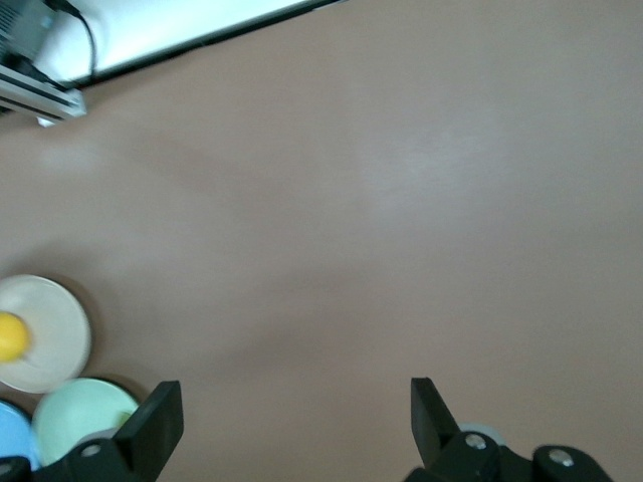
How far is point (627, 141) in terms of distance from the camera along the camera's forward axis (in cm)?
56.2

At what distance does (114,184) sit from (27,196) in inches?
6.30

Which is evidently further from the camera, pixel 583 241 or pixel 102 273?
pixel 102 273

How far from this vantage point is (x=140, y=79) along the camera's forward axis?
0.625 meters

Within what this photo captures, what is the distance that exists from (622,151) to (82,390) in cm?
94.5

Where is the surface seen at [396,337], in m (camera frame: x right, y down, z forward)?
(0.114, 0.150, 0.612)

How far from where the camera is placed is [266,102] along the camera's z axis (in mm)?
608

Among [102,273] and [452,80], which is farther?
[102,273]

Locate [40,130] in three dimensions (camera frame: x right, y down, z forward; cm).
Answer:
(-47.6, -18.9, 64.7)

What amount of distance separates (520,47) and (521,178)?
0.191 m

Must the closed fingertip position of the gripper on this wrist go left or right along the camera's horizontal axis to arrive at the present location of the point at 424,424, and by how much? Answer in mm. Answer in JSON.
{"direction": "right", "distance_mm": 44}

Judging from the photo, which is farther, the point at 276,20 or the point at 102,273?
the point at 102,273

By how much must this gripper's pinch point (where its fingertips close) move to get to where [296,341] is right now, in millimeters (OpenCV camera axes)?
(-33, 101, 465)

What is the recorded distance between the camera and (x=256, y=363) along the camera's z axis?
0.637m

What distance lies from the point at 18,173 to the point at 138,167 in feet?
0.712

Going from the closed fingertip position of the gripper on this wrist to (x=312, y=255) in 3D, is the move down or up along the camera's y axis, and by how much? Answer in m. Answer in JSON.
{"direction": "up", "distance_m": 0.039}

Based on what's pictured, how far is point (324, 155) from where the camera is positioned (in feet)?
1.986

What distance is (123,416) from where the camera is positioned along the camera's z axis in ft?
2.168

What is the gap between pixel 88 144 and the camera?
640mm

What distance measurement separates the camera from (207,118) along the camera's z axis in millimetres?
618

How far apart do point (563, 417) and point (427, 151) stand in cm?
46.1

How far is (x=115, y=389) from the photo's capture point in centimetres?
65.5

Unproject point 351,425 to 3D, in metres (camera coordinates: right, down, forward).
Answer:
(0.044, 0.296, 0.628)

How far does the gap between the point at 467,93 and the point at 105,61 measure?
22.33 inches

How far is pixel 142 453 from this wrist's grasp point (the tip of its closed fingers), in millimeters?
65
